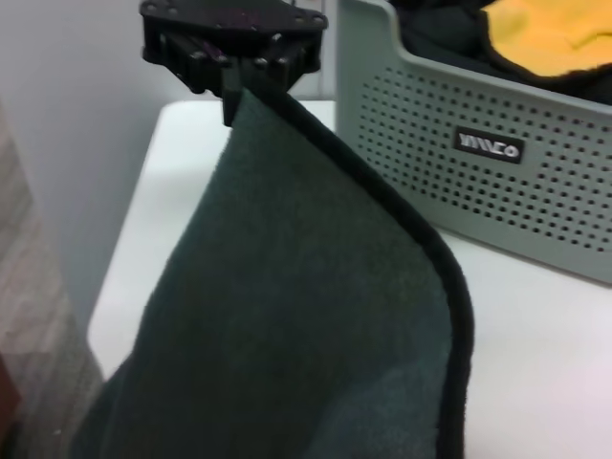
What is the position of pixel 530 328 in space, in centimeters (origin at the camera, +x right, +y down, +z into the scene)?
(16.8, 7.5, 45.1)

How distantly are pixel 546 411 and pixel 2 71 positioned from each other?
0.691 m

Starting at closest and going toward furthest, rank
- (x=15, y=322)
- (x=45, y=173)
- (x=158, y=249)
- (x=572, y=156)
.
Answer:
(x=572, y=156), (x=158, y=249), (x=45, y=173), (x=15, y=322)

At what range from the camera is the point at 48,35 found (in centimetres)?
68.4

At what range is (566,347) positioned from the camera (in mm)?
436

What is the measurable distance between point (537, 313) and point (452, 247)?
95 mm

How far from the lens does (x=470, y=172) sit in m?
0.488

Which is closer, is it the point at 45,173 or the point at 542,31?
the point at 542,31

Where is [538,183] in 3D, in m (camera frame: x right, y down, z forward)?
(0.178, -0.038, 0.460)

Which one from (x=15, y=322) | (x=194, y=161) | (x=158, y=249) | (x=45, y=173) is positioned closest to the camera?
(x=158, y=249)

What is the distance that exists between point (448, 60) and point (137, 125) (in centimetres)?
45.4

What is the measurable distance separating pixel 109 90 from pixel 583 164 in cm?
56.2

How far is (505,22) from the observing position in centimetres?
54.7

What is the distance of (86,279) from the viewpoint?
3.029ft

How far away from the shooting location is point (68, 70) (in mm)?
712

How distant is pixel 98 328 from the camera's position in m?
0.446

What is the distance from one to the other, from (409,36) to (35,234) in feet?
4.530

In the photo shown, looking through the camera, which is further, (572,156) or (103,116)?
(103,116)

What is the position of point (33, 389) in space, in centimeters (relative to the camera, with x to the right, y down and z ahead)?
(-57.4, 32.7, 120.5)

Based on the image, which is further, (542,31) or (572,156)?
(542,31)

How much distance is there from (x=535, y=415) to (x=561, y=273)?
0.153m

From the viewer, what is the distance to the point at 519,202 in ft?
1.592

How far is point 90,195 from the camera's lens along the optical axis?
0.827 m
